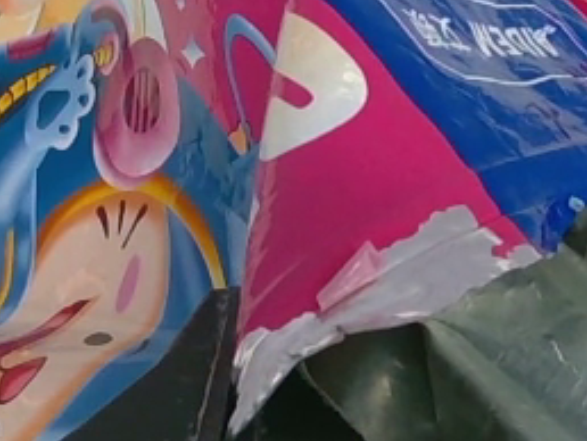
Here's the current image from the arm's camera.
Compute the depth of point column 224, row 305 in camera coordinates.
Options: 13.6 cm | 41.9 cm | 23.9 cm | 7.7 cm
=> 13.6 cm
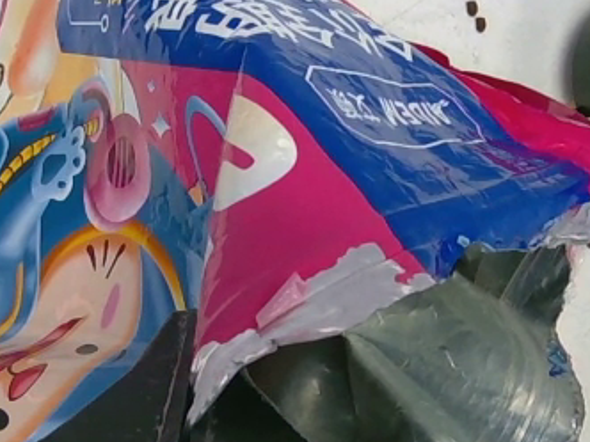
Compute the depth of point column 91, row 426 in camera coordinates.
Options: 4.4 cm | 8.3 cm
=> 8.3 cm
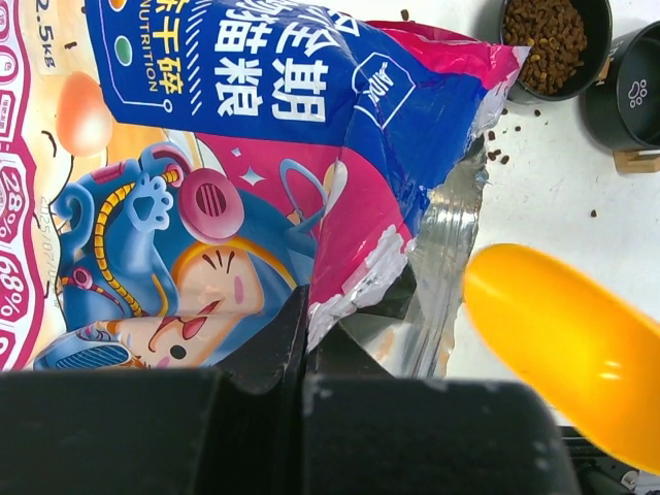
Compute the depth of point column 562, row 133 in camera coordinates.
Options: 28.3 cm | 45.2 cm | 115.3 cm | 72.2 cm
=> 45.2 cm
